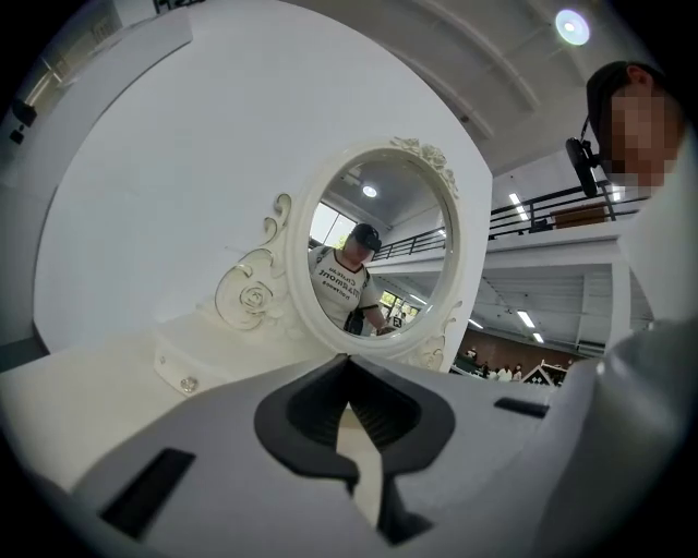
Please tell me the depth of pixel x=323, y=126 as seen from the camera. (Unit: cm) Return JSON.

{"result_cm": 33.5}

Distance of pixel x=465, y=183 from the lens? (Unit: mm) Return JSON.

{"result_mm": 534}

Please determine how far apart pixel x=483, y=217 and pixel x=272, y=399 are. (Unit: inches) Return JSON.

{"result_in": 36.1}

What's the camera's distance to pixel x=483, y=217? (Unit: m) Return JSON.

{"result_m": 0.604}

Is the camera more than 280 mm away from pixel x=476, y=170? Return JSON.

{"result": true}

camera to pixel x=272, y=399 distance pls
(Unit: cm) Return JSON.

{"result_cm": 5.4}

